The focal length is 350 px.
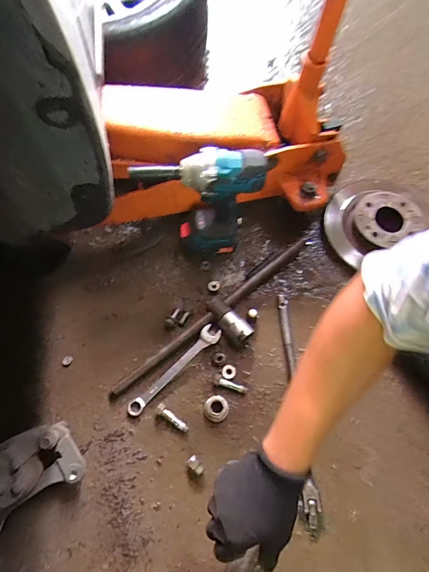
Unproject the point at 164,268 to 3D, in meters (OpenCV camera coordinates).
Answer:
(-0.101, -0.035, 0.696)

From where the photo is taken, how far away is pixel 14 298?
2.063 feet

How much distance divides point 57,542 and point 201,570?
0.216 meters

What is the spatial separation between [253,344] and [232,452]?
0.187 metres

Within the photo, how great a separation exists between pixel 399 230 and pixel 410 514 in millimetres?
495

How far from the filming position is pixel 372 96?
901mm

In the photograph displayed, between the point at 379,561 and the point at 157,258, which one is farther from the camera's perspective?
the point at 157,258

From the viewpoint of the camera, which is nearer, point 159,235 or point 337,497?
point 337,497

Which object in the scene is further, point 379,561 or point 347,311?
point 379,561

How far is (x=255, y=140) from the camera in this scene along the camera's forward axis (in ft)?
2.091

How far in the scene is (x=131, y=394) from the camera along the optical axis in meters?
0.606

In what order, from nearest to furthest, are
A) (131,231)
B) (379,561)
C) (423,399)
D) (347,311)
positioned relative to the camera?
(347,311)
(379,561)
(423,399)
(131,231)

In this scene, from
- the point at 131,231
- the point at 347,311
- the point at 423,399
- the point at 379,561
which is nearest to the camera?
the point at 347,311

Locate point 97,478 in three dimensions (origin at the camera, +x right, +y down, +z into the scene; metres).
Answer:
(-0.187, 0.307, 0.552)

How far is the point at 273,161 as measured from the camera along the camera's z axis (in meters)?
0.650

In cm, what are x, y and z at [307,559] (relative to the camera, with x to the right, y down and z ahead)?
(13.7, 40.2, 50.9)

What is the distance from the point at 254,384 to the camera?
61.3 cm

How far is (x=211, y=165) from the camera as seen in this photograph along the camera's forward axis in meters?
0.507

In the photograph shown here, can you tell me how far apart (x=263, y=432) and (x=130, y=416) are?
22.7 cm

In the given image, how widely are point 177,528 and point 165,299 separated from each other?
0.376 meters

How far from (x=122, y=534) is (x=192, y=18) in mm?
950

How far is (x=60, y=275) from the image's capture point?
67.1 cm

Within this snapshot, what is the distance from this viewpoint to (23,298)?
638 mm
